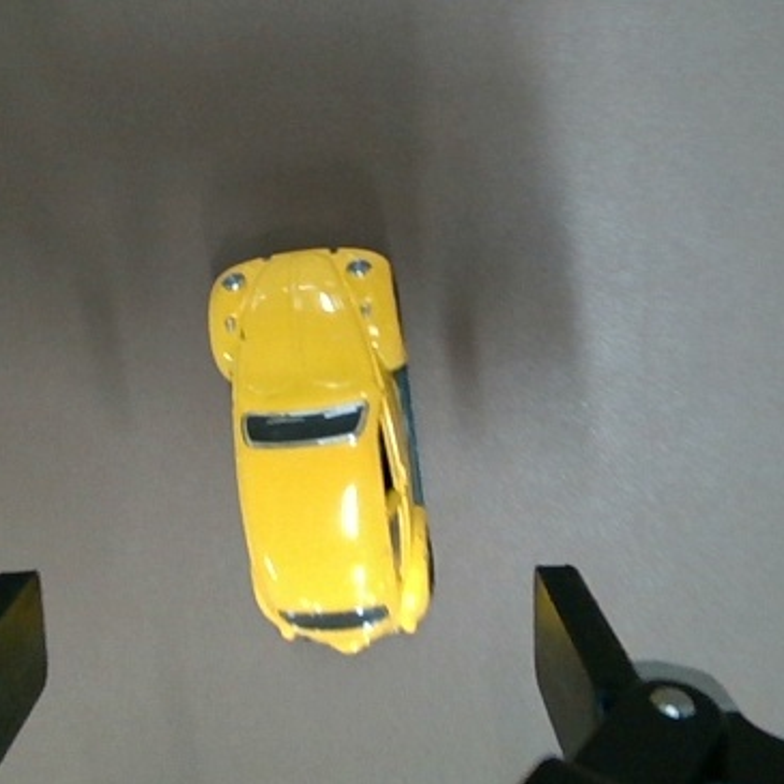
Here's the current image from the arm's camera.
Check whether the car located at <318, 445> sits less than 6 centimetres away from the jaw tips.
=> yes
